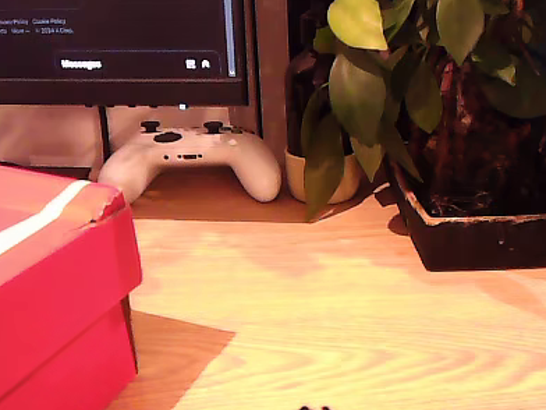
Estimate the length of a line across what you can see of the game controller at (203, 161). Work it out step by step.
True span ~ 14.8 cm
Endpoints: (106, 162), (274, 161)
Span in pixels = sqrt((274 - 106)**2 + (162 - 161)**2) = 168 px
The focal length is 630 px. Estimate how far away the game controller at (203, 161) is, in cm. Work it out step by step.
Depth = focal length * true span / span in pixels = 630 * 14.8 / 168 = 55.5 cm
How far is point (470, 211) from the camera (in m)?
0.493
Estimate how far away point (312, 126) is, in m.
0.494
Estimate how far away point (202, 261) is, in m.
0.471
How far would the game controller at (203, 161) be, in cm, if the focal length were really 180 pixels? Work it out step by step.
Depth = focal length * true span / span in pixels = 180 * 14.8 / 168 = 15.9 cm
